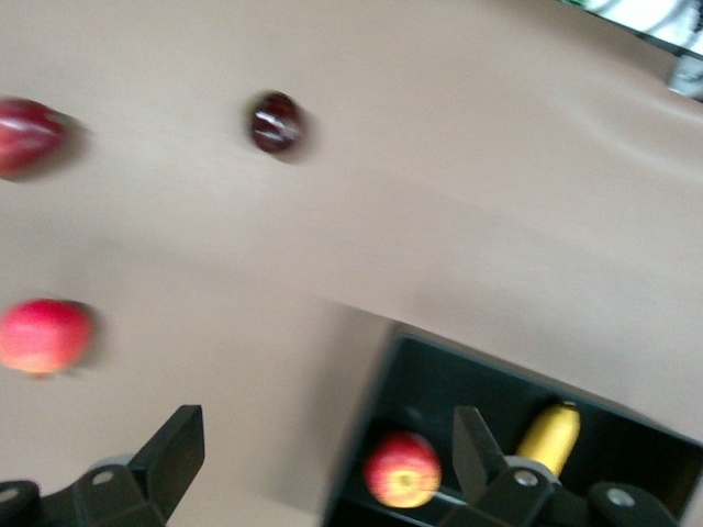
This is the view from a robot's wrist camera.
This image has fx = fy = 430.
Tell me the distance from the viewpoint to point x=17, y=179. (Unit: cm) 47.3
From where this photo was taken, how far away is point x=20, y=343, in cm? 42.2
What is the distance between the camera and point x=99, y=301, in cm? 48.5
What distance separates point x=202, y=281 from the camera, in cm? 48.2
What is the distance between the camera and point x=669, y=209, in cm? 47.2
how far away is point x=232, y=309 from the camera in this shot
(Unit: cm) 48.5
Range to point x=354, y=408, in cm? 49.5
